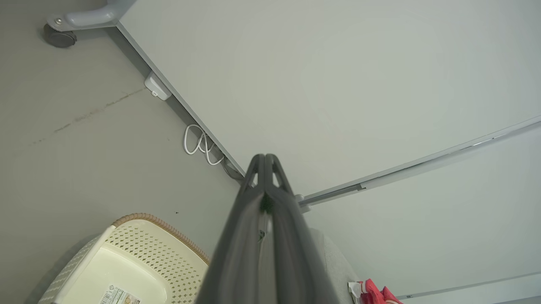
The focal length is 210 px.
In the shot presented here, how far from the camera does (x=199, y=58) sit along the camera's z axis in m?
0.659

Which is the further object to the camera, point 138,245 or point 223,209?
point 223,209

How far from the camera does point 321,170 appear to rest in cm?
86.0

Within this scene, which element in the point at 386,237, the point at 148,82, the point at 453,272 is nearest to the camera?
the point at 148,82

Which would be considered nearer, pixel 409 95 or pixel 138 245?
pixel 138 245

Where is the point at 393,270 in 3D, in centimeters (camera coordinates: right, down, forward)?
(74.2, 76.1, 121.3)

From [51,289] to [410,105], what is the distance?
94.0 centimetres

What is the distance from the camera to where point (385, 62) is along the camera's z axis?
609 millimetres

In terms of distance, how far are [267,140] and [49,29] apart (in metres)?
0.680

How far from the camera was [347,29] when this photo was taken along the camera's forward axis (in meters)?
0.575

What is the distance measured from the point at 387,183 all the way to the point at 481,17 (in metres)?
0.613

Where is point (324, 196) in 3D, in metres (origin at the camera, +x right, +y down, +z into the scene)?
(0.251, 0.234, 0.946)

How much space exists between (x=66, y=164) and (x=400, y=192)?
3.633 feet

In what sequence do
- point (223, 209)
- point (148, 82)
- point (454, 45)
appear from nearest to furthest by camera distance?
point (454, 45) < point (148, 82) < point (223, 209)

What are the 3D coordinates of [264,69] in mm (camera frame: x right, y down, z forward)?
(-18, -241, 660)

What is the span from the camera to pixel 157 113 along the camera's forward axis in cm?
71.8

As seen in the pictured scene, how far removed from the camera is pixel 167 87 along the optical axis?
0.735 metres

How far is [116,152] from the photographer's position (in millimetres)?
536

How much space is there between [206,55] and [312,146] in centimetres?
49.1

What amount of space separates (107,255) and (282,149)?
0.604 m

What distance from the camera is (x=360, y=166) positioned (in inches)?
32.70

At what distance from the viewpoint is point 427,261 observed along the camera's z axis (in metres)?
1.126

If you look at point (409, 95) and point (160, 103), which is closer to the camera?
point (409, 95)
